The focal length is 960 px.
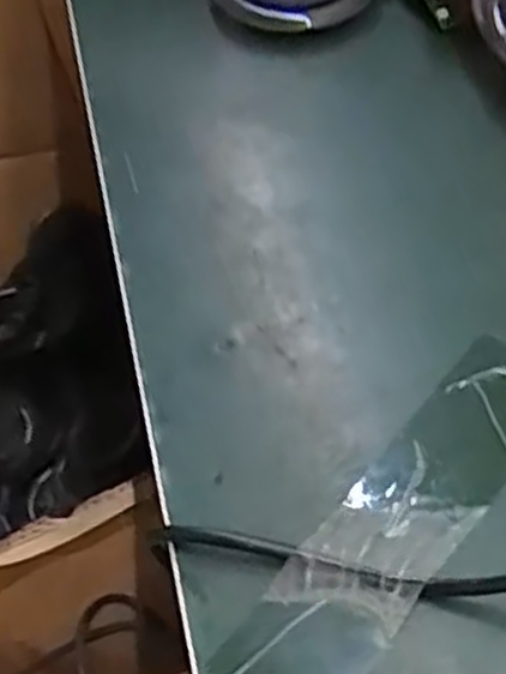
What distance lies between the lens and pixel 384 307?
15.65 inches

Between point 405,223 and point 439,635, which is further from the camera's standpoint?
point 405,223

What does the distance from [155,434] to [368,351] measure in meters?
0.090

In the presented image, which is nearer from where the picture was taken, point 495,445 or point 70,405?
point 495,445

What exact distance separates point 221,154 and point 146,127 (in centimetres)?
4.2

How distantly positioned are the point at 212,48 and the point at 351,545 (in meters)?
0.307

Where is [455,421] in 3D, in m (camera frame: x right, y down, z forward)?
(0.077, 0.032, 0.357)

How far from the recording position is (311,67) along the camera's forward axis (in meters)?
0.507

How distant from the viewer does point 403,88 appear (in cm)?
49.7

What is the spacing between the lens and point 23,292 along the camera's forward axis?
103.4cm

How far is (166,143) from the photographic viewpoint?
492 mm

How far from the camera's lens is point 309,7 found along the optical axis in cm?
52.6

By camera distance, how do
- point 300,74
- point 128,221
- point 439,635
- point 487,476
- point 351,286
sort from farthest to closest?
point 300,74 > point 128,221 > point 351,286 > point 487,476 > point 439,635

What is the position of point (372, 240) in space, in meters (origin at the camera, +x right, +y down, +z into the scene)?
(0.052, -0.041, 0.422)

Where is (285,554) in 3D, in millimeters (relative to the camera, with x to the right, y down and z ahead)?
(11, 75, 323)

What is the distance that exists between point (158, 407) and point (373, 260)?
113 mm

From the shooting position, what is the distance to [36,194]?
1080 mm

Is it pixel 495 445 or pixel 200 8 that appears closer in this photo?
pixel 495 445

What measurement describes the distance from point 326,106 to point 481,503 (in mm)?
231

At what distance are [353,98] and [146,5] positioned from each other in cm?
14.7

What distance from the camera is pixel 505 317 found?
390 mm

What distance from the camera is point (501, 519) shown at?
12.92 inches

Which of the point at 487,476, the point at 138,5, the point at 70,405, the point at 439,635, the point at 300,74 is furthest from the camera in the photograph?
the point at 70,405
